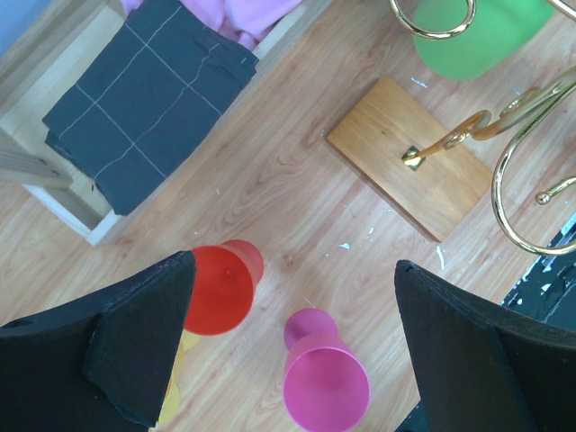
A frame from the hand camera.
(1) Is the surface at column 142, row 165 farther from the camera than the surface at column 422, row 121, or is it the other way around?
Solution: Probably the surface at column 422, row 121.
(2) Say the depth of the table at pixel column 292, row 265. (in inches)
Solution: About 19.3 inches.
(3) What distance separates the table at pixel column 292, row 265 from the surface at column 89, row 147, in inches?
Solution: I'd say 11.9 inches.
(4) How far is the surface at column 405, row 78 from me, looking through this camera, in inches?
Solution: Roughly 19.5 inches.
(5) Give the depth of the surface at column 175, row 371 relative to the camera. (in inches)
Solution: Roughly 19.1 inches from the viewpoint.
